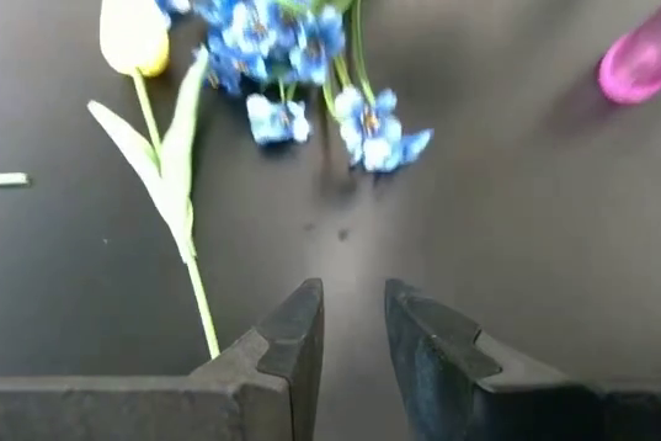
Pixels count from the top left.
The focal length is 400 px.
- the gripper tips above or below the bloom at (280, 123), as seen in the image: below
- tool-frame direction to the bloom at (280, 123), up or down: up
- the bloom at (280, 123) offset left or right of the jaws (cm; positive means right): -3.3
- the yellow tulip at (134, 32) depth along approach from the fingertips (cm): 14.7
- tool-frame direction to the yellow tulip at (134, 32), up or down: up
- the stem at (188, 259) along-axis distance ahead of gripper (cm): 10.1
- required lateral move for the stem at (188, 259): left
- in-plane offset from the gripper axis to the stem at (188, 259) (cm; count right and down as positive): -8.2, 3.6
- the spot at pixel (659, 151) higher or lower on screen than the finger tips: higher
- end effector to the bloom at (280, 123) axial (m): 0.138
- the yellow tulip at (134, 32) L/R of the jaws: left
